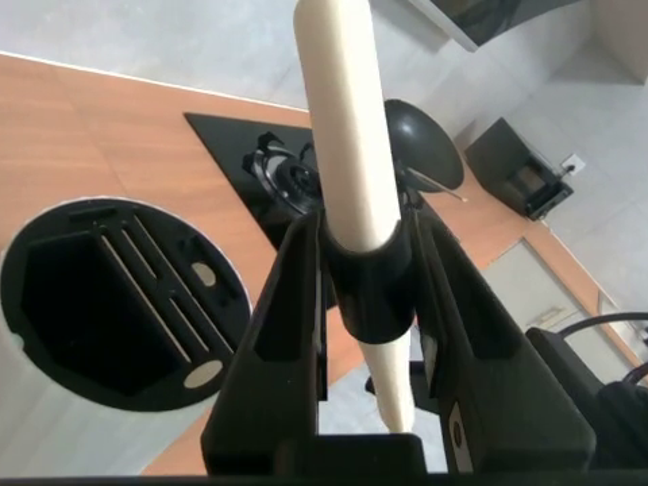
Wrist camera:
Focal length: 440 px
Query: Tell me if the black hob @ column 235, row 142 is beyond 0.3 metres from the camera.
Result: Yes
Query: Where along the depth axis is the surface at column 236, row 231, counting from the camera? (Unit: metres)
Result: Around 0.679 metres
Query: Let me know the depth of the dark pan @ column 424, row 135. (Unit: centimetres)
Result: Around 122.1 centimetres
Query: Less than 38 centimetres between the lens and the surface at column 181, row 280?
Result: Yes
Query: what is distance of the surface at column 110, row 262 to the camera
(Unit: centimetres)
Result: Around 25.2 centimetres
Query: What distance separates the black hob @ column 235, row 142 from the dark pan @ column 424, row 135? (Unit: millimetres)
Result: Around 603 millimetres
